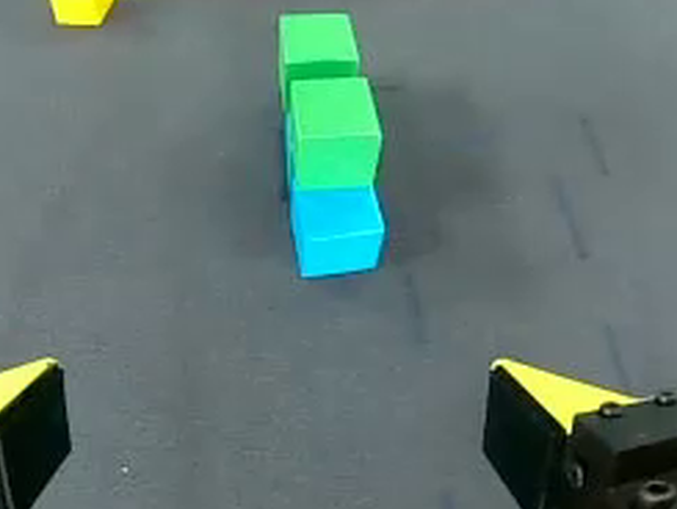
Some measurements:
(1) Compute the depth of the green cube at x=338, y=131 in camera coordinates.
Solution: 20.2 cm
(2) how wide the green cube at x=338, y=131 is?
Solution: 3.0 cm
